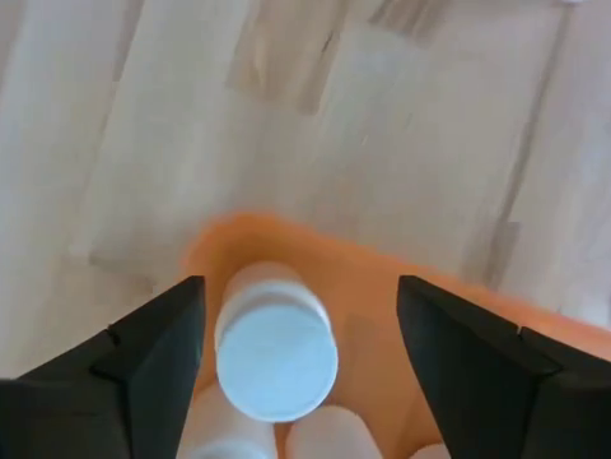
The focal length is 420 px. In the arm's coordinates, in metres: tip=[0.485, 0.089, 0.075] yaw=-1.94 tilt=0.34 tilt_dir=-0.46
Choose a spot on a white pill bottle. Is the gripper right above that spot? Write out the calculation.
White pill bottle: at (275, 357)
Where the gripper would land: (306, 292)
Offset right in the image ≈ -0.008 m
Offset up in the image ≈ -0.018 m
Image right, in the arm's axes = (cos(yaw), sin(yaw)) = (cos(-1.94), sin(-1.94)) = (-0.361, -0.933)
Image up, in the arm's axes = (-sin(yaw), cos(yaw)) = (0.933, -0.361)
Move = offset right × image right + offset up × image up = -0.008 × (-0.361, -0.933) + (-0.018) × (0.933, -0.361) = (-0.014, 0.014) m
New position = tip + move = (0.485, 0.089) + (-0.014, 0.014) = (0.471, 0.103) m
Distance to move = √((-0.014)² + 0.014²) = 0.01980 m
Lined up (within 0.02 m)? 0.01980 < 0.02, so yes
